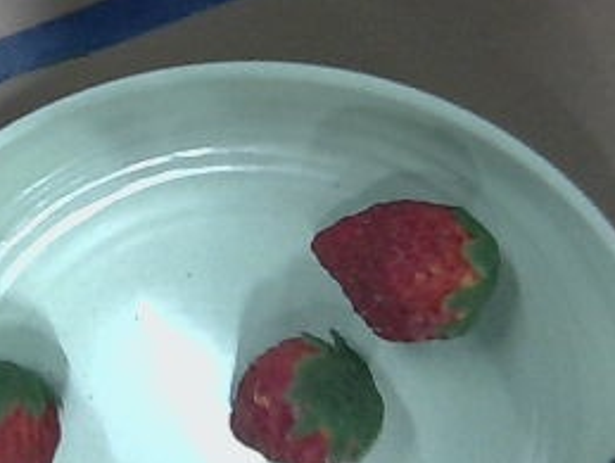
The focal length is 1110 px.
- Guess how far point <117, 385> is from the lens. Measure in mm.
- 260 mm
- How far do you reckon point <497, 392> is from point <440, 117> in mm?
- 76 mm
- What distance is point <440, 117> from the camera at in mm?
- 225 mm
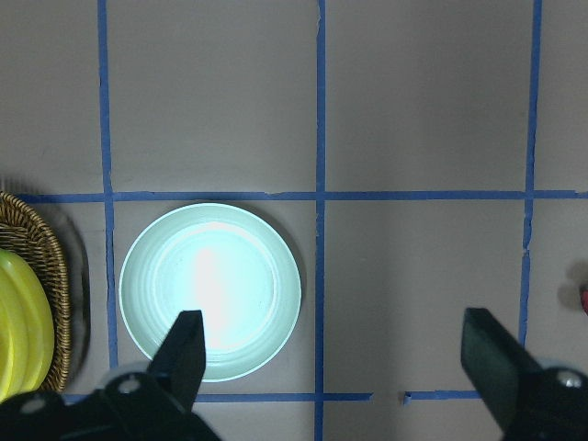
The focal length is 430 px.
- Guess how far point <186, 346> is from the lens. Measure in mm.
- 125 mm
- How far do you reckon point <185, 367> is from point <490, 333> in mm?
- 90 mm
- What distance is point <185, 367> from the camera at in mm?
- 123 mm
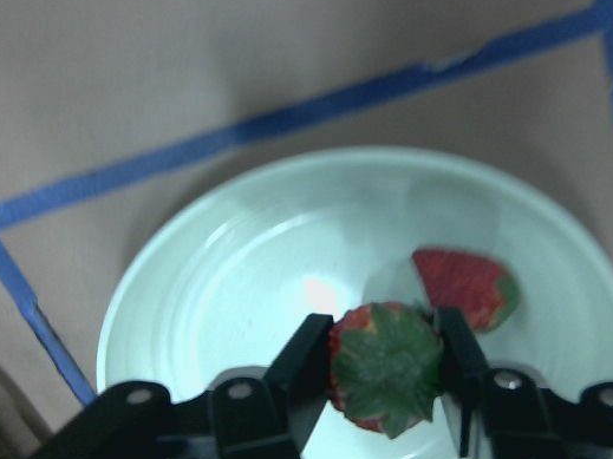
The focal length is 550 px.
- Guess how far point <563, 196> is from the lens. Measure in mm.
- 207 mm
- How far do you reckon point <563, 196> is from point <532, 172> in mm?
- 17 mm
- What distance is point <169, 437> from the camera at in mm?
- 101 mm
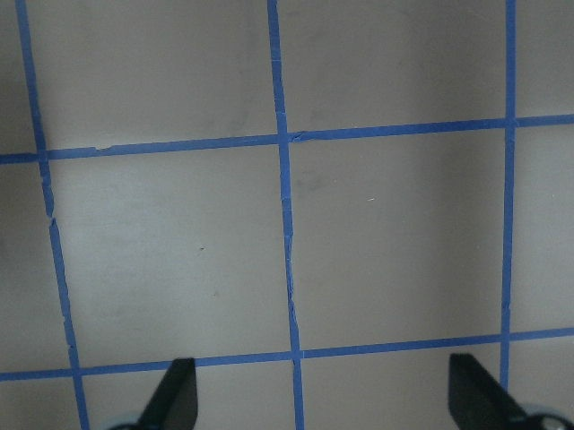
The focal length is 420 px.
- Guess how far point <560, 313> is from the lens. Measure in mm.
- 468 mm
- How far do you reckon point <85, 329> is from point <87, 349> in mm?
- 24 mm
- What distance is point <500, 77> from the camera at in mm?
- 424 mm
